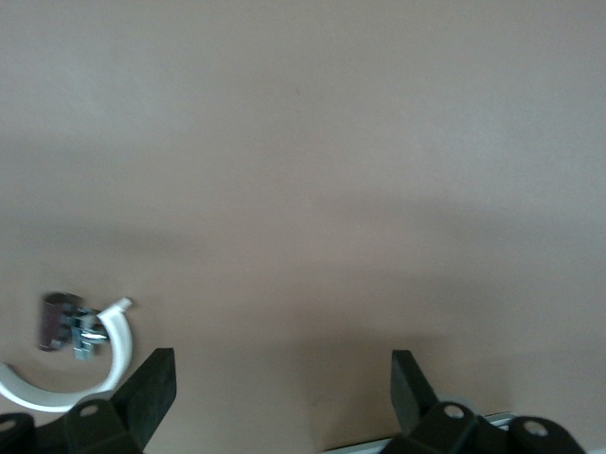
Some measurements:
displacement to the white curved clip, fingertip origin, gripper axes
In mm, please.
left: 333 mm, then down: 146 mm, then forward: 254 mm
